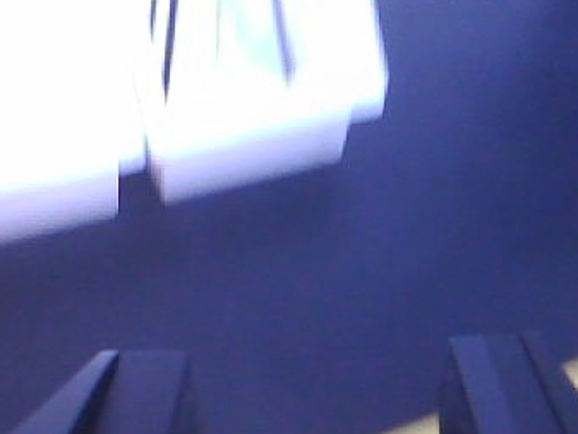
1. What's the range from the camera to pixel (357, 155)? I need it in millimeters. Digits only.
586
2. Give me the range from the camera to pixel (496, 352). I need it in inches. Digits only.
4.2
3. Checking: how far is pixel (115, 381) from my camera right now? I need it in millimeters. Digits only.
109
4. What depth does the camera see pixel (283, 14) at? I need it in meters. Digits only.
0.591
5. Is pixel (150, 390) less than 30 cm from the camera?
yes
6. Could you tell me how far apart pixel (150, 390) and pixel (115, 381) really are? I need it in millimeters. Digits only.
5
